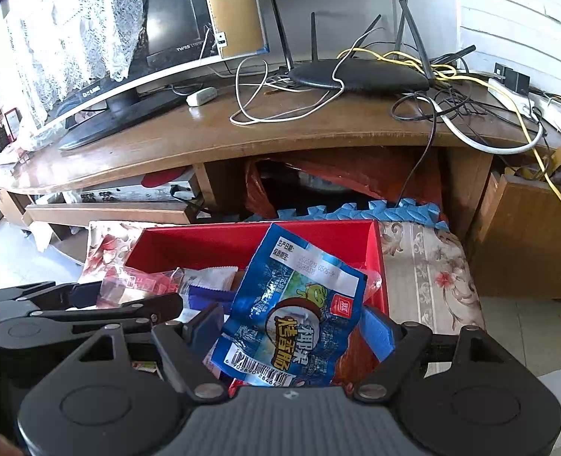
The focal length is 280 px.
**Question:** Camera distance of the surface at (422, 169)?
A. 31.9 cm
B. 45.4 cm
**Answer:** B. 45.4 cm

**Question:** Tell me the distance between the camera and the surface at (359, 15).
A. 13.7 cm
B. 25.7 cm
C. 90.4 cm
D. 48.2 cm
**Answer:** D. 48.2 cm

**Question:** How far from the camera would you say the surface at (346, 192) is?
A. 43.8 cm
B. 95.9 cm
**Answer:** A. 43.8 cm

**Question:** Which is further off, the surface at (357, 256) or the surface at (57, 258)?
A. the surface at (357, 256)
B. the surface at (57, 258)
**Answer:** B. the surface at (57, 258)

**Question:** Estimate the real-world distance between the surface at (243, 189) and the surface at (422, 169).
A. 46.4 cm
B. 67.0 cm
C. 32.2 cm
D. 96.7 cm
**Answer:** C. 32.2 cm

